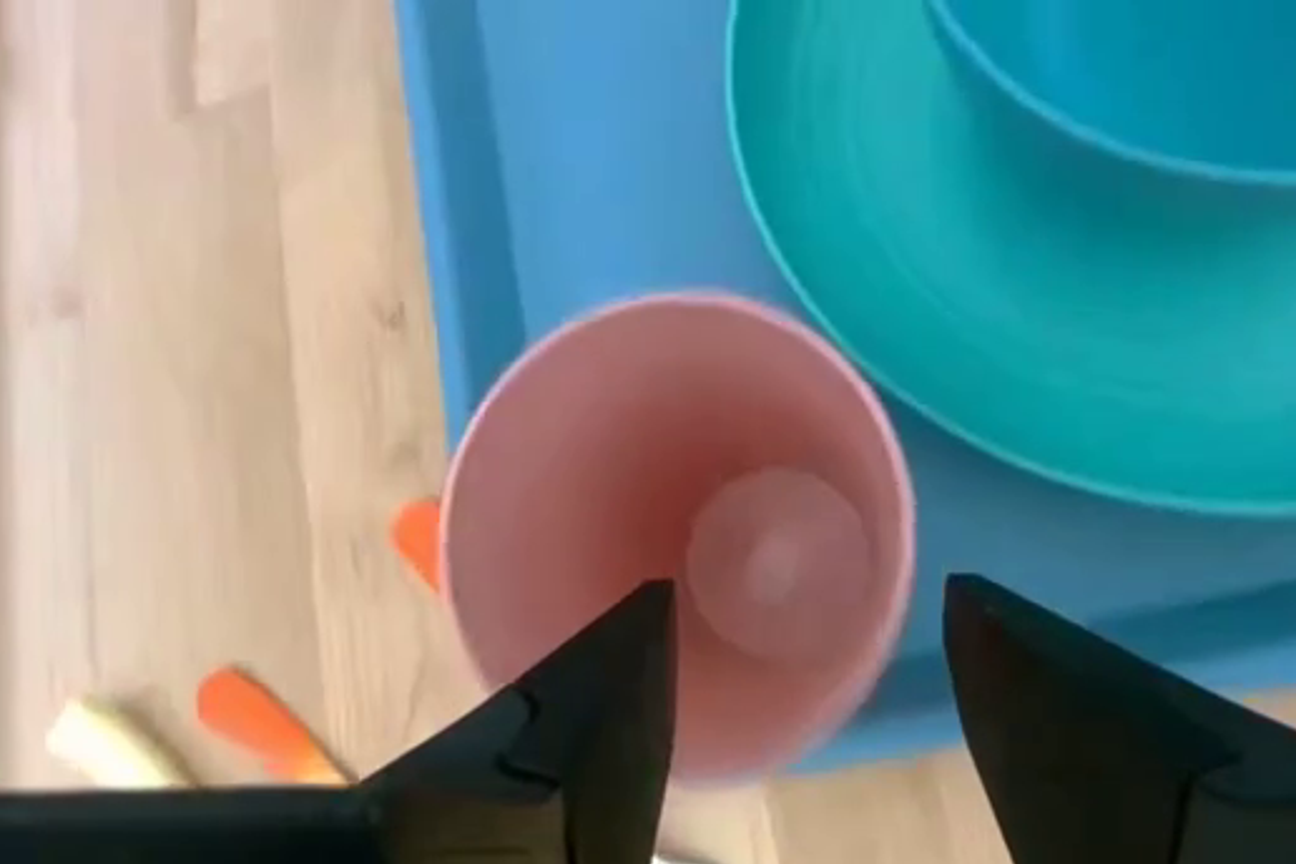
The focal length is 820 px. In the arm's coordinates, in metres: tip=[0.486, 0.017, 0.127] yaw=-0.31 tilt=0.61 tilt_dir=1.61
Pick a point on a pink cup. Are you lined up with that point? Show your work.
Pink cup: at (679, 450)
Spot straight below the gripper: (868, 625)
Error right in the picture ≈ -0.033 m
Error up in the picture ≈ 0.035 m
Picture right, in the arm's axes = (cos(yaw), sin(yaw)) = (cos(-0.31), sin(-0.31)) = (0.952, -0.305)
Picture up, in the arm's axes = (-sin(yaw), cos(yaw)) = (0.305, 0.952)
Move = error right × picture right + error up × picture up = -0.033 × (0.952, -0.305) + 0.035 × (0.305, 0.952) = (-0.021, 0.043) m
Target = tip + move = (0.486, 0.017) + (-0.021, 0.043) = (0.465, 0.060) m
Length of the move = √((-0.021)² + 0.043²) = 0.048 m
Lined up (within 0.02 m)? 0.048 ≥ 0.02, so no
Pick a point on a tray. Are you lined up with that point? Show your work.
Tray: at (583, 212)
Spot straight below the gripper: (868, 625)
Error right in the picture ≈ -0.086 m
Error up in the picture ≈ 0.134 m
Picture right, in the arm's axes = (cos(yaw), sin(yaw)) = (cos(-0.31), sin(-0.31)) = (0.952, -0.305)
Picture up, in the arm's axes = (-sin(yaw), cos(yaw)) = (0.305, 0.952)
Move = error right × picture right + error up × picture up = -0.086 × (0.952, -0.305) + 0.134 × (0.305, 0.952) = (-0.041, 0.154) m
Target = tip + move = (0.486, 0.017) + (-0.041, 0.154) = (0.445, 0.171) m
Length of the move = √((-0.041)² + 0.154²) = 0.159 m
Lined up (within 0.02 m)? 0.159 ≥ 0.02, so no
